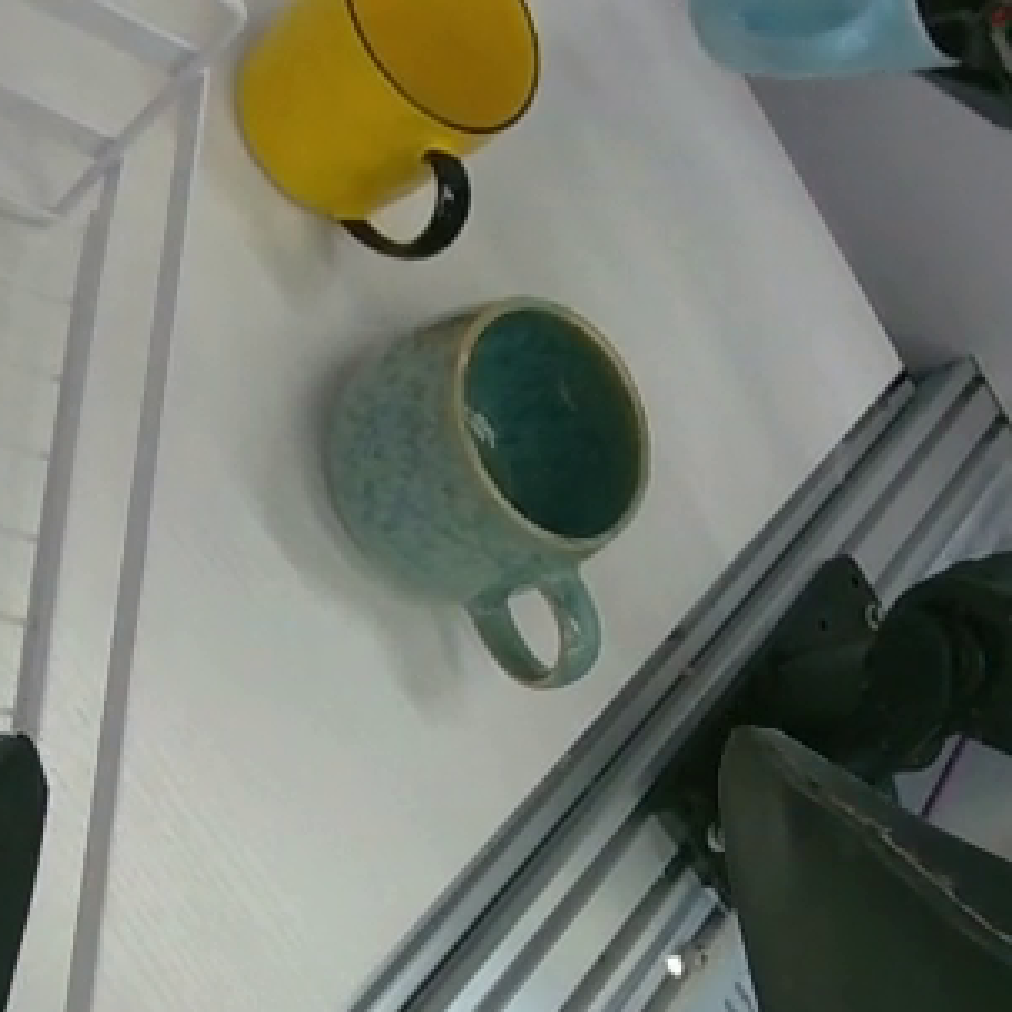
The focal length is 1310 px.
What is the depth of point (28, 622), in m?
0.40
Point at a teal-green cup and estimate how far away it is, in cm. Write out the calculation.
Position in the image: (519, 419)
Edges: (417, 590), (610, 351)
Size in the image = √((610 − 417)² + (590 − 351)²) = 307 px
Actual size ≈ 11.4 cm
Depth = focal length × actual size ÷ size in the image = 1310 × 11.4 ÷ 307 = 48.6 cm
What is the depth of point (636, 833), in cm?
55.9
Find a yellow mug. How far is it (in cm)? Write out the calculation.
Position in the image: (345, 108)
Edges: (289, 10), (492, 132)
Size in the image = √((492 − 289)² + (132 − 10)²) = 237 px
Actual size ≈ 8.6 cm
Depth = focal length × actual size ÷ size in the image = 1310 × 8.6 ÷ 237 = 47.5 cm
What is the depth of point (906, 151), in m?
0.75
